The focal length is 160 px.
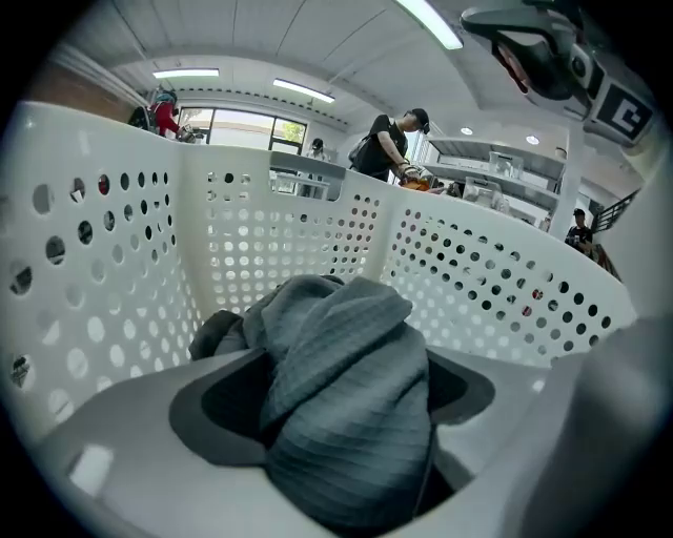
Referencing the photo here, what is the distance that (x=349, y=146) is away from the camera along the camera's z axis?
4.096 metres

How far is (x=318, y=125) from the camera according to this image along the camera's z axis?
3.651m

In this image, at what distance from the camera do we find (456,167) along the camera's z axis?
1.537 meters

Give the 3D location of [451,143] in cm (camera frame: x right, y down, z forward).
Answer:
(159.1, -180.3, 159.7)

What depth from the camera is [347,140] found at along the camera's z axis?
4.143 m

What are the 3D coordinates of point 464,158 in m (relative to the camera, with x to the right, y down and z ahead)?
(2.007, -1.810, 1.827)

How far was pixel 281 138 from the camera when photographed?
11.640 ft

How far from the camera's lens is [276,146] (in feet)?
11.887

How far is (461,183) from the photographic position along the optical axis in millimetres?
1873

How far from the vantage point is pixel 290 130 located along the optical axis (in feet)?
11.599

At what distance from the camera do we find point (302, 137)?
12.391 ft
